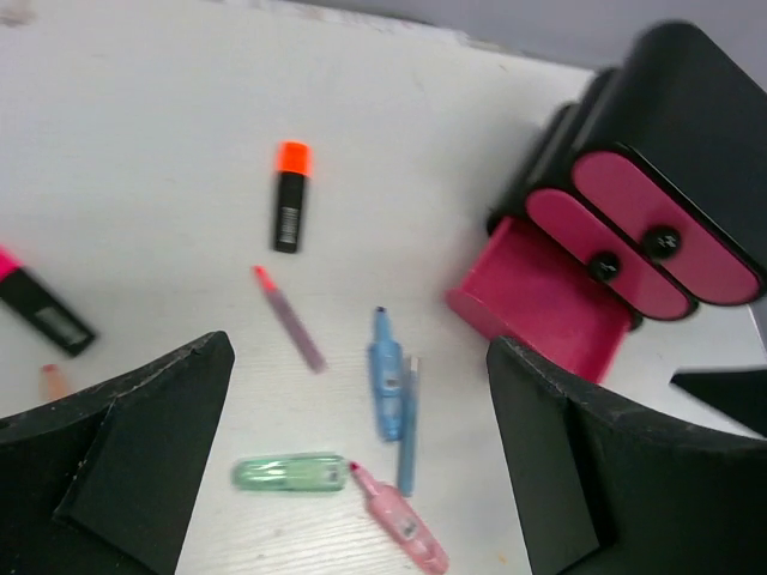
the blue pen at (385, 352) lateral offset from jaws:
1.4 cm to the right
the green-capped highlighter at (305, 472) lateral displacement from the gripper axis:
5.0 cm to the left
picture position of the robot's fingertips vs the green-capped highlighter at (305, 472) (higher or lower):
higher
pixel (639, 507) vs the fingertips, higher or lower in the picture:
lower
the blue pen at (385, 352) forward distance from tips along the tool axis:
13.9 cm
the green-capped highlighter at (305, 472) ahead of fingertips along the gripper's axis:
4.3 cm
